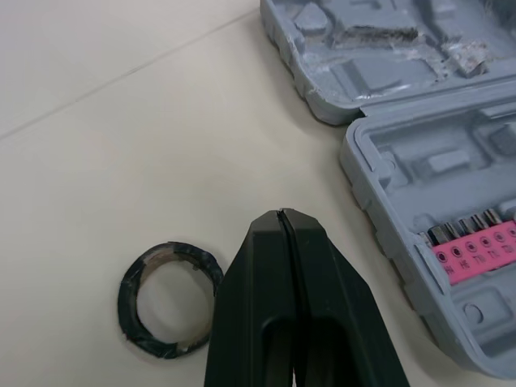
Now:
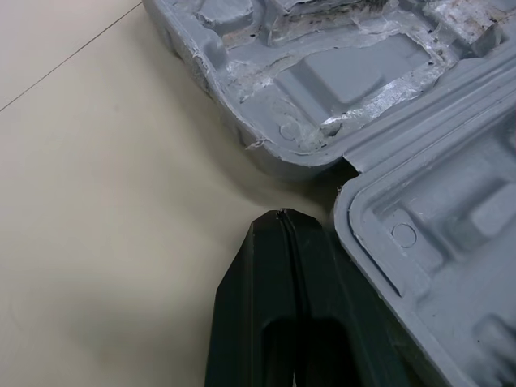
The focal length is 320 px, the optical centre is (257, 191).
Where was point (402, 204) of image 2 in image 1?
[391, 149]
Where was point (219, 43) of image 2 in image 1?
[302, 40]
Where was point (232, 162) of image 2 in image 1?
[295, 108]
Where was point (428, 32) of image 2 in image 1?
[441, 61]
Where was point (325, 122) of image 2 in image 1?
[356, 98]
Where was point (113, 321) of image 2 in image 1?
[215, 167]
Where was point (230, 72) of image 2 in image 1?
[304, 59]
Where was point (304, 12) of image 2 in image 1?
[358, 32]
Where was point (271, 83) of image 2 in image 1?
[328, 70]
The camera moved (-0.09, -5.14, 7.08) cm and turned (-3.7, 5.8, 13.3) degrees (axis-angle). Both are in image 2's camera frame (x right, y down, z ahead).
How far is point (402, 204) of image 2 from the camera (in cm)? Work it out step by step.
Match in image 1: (391, 149)
Lens distortion: small
Corrected for the turn = (391, 149) rotated by (3.7, -5.8, -13.3) degrees = (341, 104)
Parallax in y = 104 - 204 = -100 px
Pixels from centre = 104 - 191 = -87 px
Depth = (focal length * move down - pixels from centre * move ahead) / parallax = (320 * (-5.14) - (-87) * 7.08) / (-100) = (-1644.8 - (-615.96)) / (-100) = -1028.84 / (-100) = 10.3 cm
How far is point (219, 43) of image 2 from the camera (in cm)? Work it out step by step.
Match in image 1: (302, 40)
Lens distortion: small
Corrected for the turn = (302, 40) rotated by (3.7, -5.8, -13.3) degrees = (231, 12)
Parallax in y = 12 - 43 = -31 px
Pixels from centre = 12 - 191 = -179 px
Depth = (focal length * move down - pixels from centre * move ahead) / parallax = (320 * (-5.14) - (-179) * 7.08) / (-31) = (-1644.8 - (-1267.32)) / (-31) = -377.48 / (-31) = 12.2 cm
